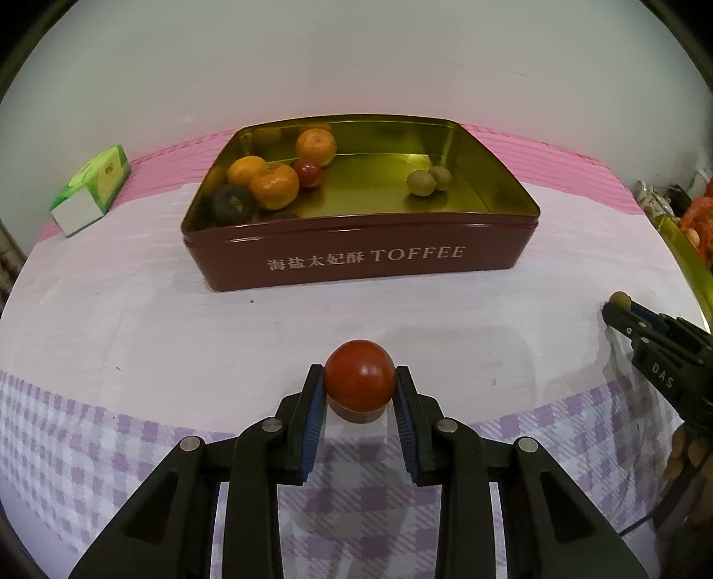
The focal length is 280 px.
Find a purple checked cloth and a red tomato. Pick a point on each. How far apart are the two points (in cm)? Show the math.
Purple checked cloth: at (350, 495), depth ≈ 10.6 cm
Red tomato: at (360, 373), depth ≈ 10.3 cm
Gap in the image plane ≈ 6.4 cm
Depth gap = 10.6 − 10.3 = 0.3 cm
Total distance = √(gap in the image plane² + depth gap²) = √(6.4² + 0.3²) = 6.4 cm
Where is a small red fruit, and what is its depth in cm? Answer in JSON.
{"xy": [308, 169], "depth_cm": 21.7}
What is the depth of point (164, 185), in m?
0.256
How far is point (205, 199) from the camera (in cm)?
16.5
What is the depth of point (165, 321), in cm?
15.5
